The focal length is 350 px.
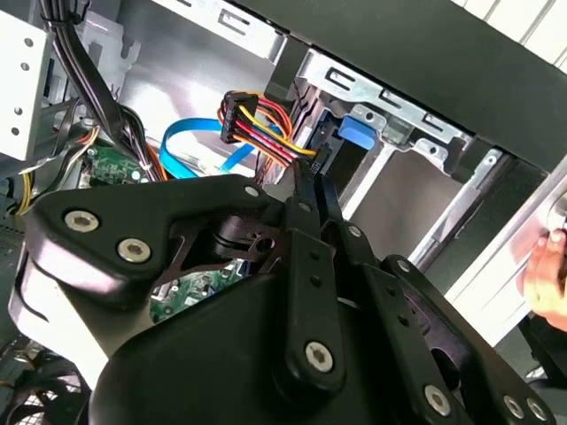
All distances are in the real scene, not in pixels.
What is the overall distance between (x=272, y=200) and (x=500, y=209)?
0.110 meters

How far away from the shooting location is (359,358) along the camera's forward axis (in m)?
0.080

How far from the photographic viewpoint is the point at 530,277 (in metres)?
0.373

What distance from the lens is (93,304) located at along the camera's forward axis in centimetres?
7.0

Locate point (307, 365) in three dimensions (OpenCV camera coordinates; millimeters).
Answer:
(5, 28, 63)

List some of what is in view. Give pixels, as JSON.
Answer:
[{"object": "cables", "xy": [267, 128]}]

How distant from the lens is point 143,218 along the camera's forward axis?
8.2 centimetres

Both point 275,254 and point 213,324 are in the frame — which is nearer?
point 213,324

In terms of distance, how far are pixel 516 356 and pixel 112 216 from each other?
1930 millimetres

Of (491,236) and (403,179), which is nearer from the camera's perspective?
(491,236)

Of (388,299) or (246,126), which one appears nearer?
(388,299)

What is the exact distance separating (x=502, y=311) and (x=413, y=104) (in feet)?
1.251

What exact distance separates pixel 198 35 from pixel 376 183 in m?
0.197

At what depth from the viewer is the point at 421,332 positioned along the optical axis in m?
0.087

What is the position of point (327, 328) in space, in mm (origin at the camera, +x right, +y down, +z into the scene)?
(9, 25, 73)

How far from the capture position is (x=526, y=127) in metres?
0.145

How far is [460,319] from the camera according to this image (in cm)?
10.8

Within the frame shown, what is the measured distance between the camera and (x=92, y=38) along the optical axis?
23.2cm
